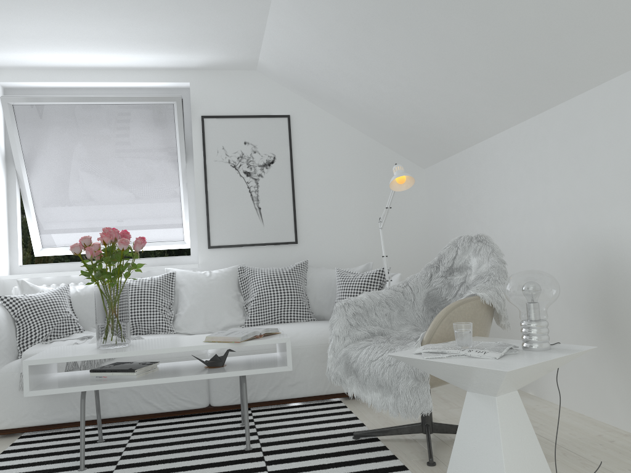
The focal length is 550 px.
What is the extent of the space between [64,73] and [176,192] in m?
1.24

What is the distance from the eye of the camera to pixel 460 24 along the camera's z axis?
2677mm

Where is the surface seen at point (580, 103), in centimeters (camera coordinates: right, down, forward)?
(132, -66, 272)

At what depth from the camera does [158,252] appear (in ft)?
27.9

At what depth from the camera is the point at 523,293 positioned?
72.5 inches

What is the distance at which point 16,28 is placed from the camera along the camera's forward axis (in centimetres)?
349

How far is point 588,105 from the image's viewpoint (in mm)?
2666

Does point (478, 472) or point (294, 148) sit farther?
point (294, 148)

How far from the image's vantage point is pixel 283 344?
278cm

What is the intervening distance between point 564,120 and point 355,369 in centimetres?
169

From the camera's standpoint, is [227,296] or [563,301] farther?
[227,296]

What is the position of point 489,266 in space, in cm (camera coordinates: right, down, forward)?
(85, 15, 267)

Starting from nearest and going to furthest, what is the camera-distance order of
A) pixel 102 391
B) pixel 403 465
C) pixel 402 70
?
pixel 403 465
pixel 102 391
pixel 402 70

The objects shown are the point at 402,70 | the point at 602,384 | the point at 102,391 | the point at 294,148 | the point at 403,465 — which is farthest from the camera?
the point at 294,148

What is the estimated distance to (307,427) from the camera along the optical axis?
2.89 m

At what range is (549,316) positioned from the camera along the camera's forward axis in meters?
3.07

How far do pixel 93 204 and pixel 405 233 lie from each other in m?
2.62

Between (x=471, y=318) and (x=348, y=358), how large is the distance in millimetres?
590

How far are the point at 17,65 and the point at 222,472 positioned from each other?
343cm

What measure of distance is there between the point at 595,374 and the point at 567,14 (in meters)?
1.71

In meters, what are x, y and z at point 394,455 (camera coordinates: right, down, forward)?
(0.35, 0.96, 2.40)

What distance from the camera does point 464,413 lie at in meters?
1.93

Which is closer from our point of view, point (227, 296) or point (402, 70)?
point (402, 70)
